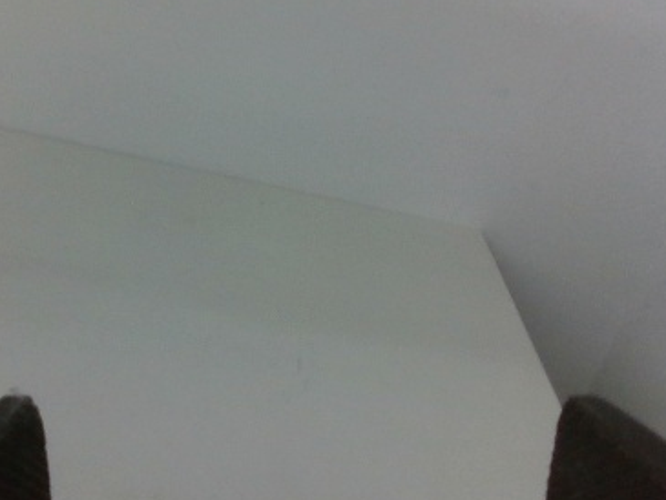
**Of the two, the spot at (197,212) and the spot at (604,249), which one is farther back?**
spot at (604,249)

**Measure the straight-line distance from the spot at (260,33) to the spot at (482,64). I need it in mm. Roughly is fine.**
163

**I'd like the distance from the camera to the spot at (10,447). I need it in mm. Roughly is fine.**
99

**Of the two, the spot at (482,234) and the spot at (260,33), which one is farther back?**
spot at (482,234)

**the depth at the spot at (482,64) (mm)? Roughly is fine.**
611

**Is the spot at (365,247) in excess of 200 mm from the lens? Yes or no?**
Yes

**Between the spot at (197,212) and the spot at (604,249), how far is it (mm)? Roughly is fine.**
340

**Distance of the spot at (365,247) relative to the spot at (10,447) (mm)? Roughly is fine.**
498

